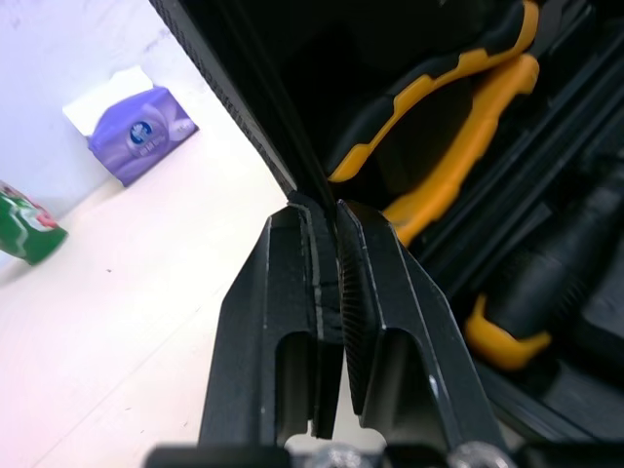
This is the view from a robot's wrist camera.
- camera-nearest of point x=19, y=271 and point x=82, y=429: point x=82, y=429
- depth at point x=363, y=248 (cm): 7
- camera depth of point x=511, y=47 (cm): 11
- est. distance point x=426, y=220 to point x=396, y=293 (cm): 6
- line length point x=511, y=47 to point x=82, y=429 (cm): 25
- depth of point x=426, y=220 (cm): 11
- point x=434, y=61 vs point x=396, y=293 closest: point x=396, y=293
